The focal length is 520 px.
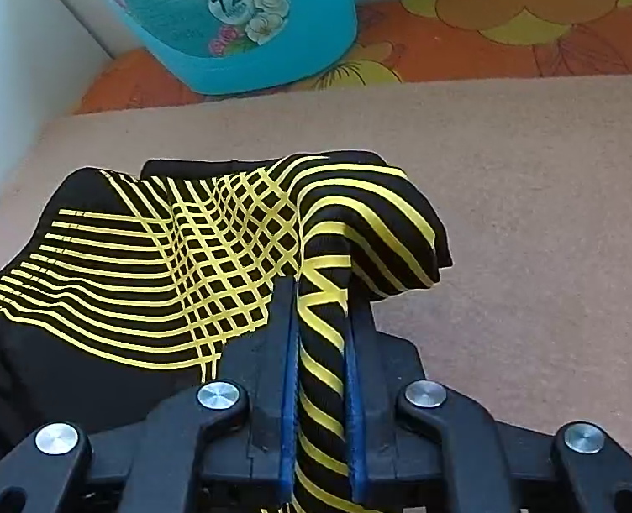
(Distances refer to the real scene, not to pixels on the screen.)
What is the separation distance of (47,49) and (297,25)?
0.907 ft

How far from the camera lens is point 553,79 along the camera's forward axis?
0.20m

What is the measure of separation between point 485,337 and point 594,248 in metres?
0.05

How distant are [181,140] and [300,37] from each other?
9.7cm

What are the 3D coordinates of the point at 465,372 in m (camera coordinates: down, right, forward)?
(0.039, 0.048, 0.162)

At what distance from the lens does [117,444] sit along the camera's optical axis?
7.7 centimetres

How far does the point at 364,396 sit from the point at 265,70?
23.7cm

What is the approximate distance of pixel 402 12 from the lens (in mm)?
275

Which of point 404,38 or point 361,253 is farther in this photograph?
point 404,38

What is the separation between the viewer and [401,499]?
7.5cm

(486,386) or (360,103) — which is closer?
(486,386)

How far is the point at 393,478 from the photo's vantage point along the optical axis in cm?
7.2

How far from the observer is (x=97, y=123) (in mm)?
371

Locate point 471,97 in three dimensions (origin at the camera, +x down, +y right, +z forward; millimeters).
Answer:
(-69, 70, 216)

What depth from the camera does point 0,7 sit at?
34.0 cm

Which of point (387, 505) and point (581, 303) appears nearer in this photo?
point (387, 505)

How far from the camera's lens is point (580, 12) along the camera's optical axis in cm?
21.3
